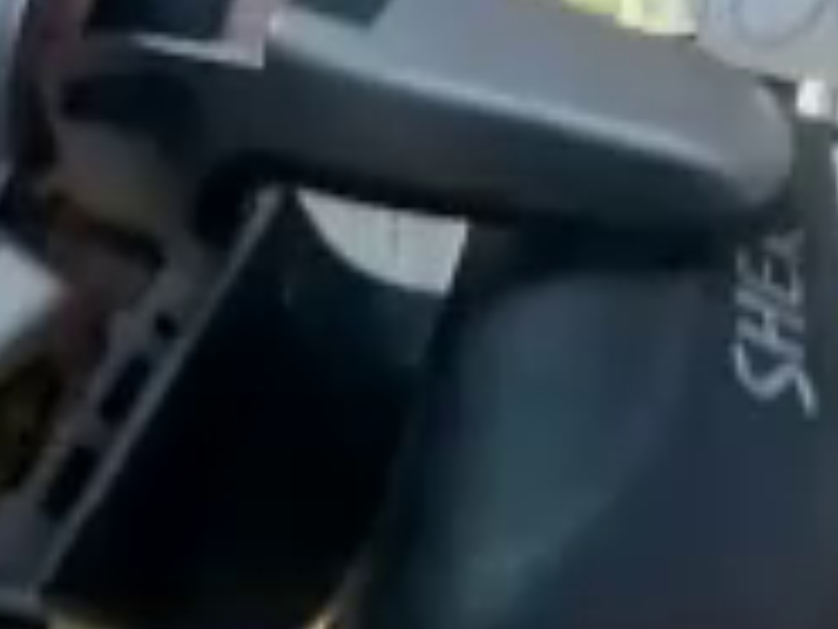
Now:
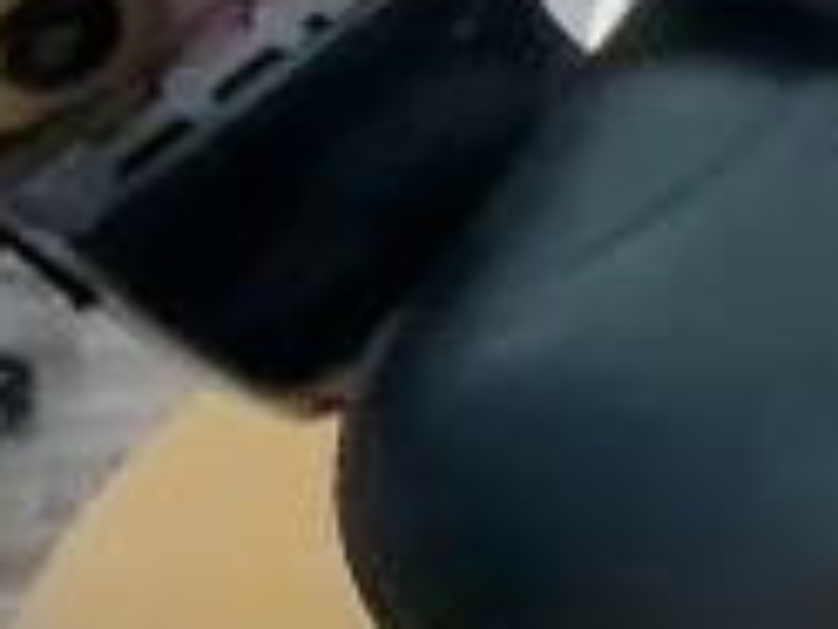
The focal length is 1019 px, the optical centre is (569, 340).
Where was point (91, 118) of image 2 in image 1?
moved
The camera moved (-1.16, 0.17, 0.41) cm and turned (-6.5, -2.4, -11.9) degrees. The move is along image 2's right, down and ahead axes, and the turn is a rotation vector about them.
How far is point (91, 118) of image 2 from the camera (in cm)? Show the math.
Match in image 1: it moved, so can't triangulate
Depth ≈ 14.4 cm
